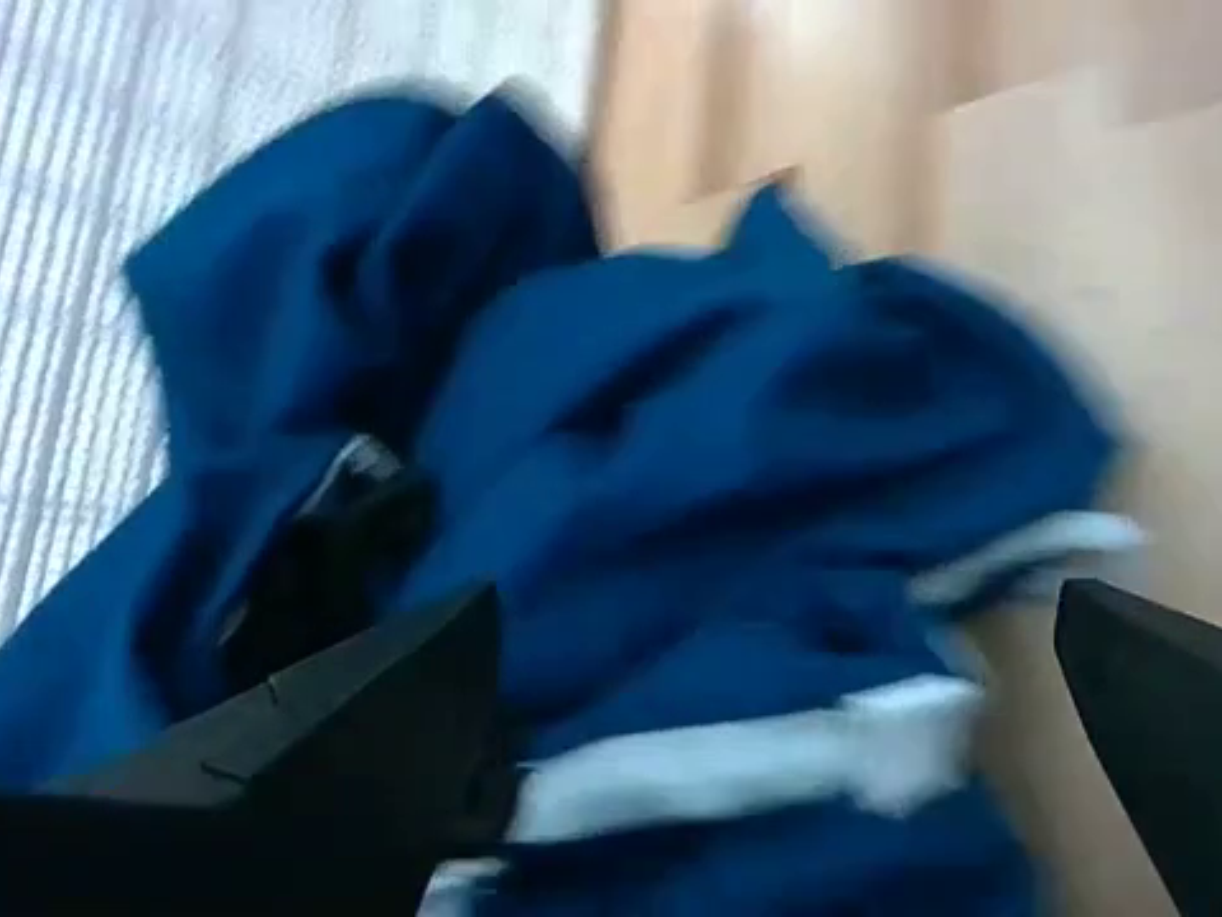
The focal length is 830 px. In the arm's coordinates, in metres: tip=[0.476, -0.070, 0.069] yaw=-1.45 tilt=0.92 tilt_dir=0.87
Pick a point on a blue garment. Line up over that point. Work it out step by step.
Blue garment: pixel (719, 434)
Where the gripper would land: (861, 619)
Gap right in the picture ~ -0.016 m
Gap up in the picture ~ 0.029 m
Picture right, in the arm's axes = (cos(yaw), sin(yaw)) = (cos(-1.45), sin(-1.45)) = (0.121, -0.993)
Picture up, in the arm's axes = (-sin(yaw), cos(yaw)) = (0.993, 0.121)
Move = gap right * picture right + gap up * picture up = -0.016 * (0.121, -0.993) + 0.029 * (0.993, 0.121) = (0.027, 0.019) m
New position = tip + move = (0.476, -0.070) + (0.027, 0.019) = (0.503, -0.051) m
Distance to move = sqrt(0.027**2 + 0.019**2) = 0.033 m
Lined up before the move (within 0.02 m)? 0.033 >= 0.02, so no
